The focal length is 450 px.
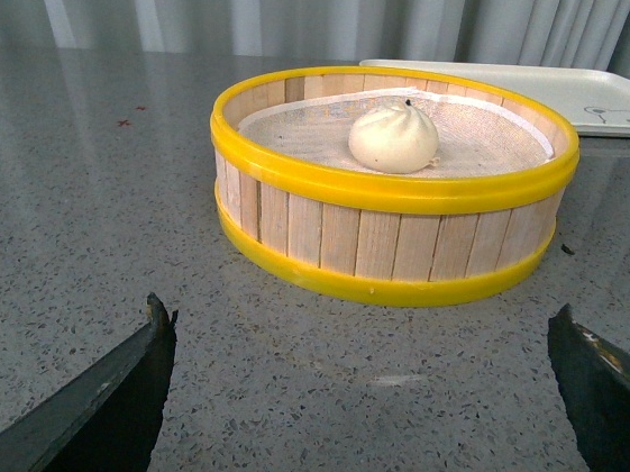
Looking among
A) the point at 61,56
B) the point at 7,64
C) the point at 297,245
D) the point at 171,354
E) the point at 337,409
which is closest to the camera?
the point at 171,354

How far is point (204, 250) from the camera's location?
25.6cm

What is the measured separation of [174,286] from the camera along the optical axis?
22.9 cm

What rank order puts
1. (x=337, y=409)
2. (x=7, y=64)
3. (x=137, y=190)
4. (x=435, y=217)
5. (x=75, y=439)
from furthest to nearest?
(x=7, y=64) → (x=137, y=190) → (x=435, y=217) → (x=337, y=409) → (x=75, y=439)

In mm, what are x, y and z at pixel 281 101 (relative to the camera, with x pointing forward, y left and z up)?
(347, 26, 104)

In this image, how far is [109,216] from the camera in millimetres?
284

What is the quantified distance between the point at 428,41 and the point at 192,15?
374 mm

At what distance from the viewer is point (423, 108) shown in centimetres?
37.0

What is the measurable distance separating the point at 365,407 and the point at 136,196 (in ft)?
0.709

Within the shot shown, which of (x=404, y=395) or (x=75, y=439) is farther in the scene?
(x=404, y=395)

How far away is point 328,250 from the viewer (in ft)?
0.706

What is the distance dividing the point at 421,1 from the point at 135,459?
2.451ft

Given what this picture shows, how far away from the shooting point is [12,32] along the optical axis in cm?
70.1

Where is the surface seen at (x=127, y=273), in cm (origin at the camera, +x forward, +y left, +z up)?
(23.5, 9.8, -2.0)

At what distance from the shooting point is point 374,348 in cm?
19.9

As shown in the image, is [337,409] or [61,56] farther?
[61,56]

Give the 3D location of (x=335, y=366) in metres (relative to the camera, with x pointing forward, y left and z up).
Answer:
(0.189, -0.009, -0.055)

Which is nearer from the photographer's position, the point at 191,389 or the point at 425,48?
the point at 191,389

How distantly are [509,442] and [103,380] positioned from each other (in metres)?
0.146

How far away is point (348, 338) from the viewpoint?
20.4cm

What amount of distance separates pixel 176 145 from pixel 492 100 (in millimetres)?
258

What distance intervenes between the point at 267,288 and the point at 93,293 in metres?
0.085

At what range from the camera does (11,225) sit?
0.887 feet
